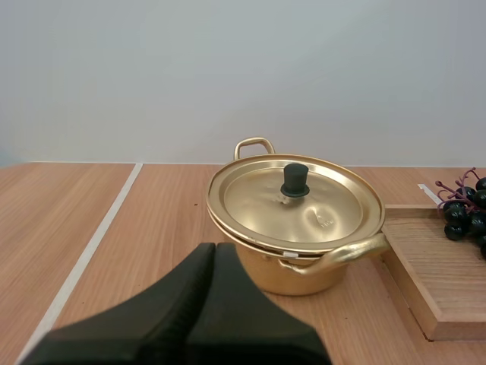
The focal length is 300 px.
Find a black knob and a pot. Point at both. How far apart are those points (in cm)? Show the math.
Black knob: at (295, 179), depth ≈ 27.3 cm
Pot: at (297, 228), depth ≈ 24.7 cm
Gap in the image plane ≈ 4.1 cm
Depth gap = 27.3 - 24.7 = 2.6 cm
Distance = √(gap in the image plane² + depth gap²) = √(4.1² + 2.6²) = 4.9 cm
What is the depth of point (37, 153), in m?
0.485
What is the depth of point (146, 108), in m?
0.449
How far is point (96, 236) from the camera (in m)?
0.336
